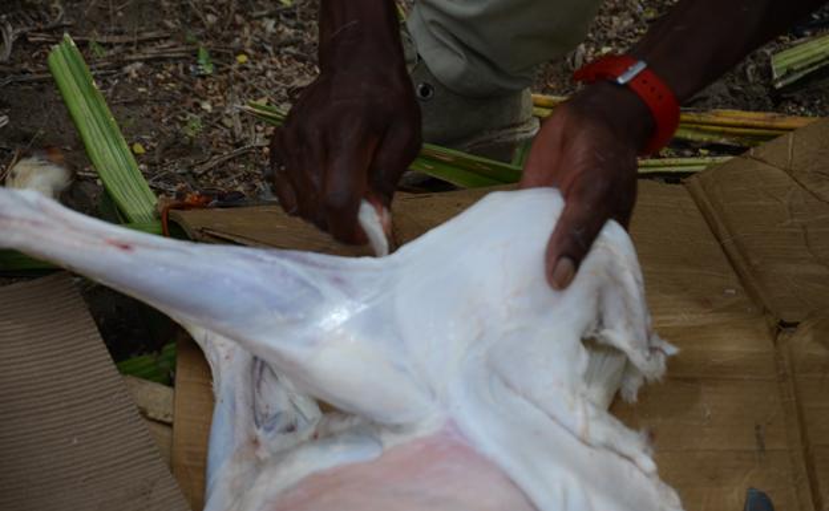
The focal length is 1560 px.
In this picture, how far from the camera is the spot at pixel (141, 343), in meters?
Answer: 1.128 m
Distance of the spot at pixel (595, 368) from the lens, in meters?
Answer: 0.916 m
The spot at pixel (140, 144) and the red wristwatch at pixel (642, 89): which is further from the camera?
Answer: The spot at pixel (140, 144)
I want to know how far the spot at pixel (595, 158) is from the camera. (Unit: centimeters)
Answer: 90.1 cm
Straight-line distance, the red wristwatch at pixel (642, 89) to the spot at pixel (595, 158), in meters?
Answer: 0.075 m
